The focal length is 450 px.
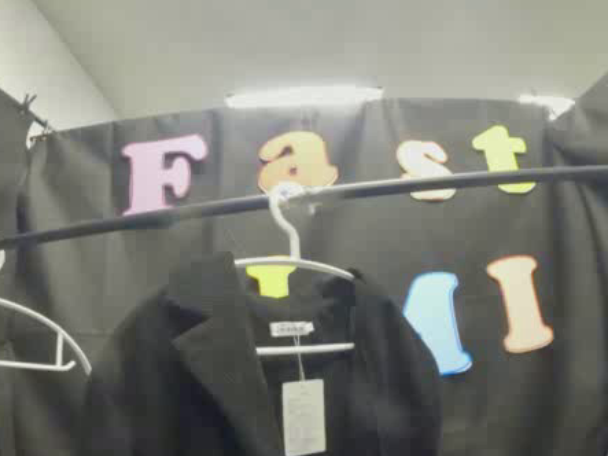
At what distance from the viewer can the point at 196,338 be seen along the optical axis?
0.317 m

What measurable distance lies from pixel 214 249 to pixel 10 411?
2.467 ft

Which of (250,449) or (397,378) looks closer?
(250,449)

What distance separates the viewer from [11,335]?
953mm

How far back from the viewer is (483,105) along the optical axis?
53.88 inches

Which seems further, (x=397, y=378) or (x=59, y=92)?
(x=59, y=92)

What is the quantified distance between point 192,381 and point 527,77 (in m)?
3.244

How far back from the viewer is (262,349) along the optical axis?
42.5cm

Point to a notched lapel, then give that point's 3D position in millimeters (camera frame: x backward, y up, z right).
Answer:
(229,359), at (-314, -112, -55)

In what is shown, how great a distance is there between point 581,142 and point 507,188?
38.0cm

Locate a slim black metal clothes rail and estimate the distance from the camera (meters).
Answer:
[393, 188], 0.498 meters

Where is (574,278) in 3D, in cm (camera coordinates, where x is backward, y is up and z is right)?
(-101.0, -13.0, 73.0)

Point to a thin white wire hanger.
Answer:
(291,269)

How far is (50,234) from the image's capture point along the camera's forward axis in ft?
1.642

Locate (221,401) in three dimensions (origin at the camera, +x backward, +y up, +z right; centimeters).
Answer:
(-28.6, -14.1, -5.6)

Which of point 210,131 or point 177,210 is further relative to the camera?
point 210,131

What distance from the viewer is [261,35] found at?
2645 millimetres

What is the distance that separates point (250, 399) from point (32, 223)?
122.5 centimetres

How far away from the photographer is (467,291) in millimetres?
1070

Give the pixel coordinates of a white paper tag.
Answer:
(304, 418)

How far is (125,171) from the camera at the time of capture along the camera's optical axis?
4.423 feet
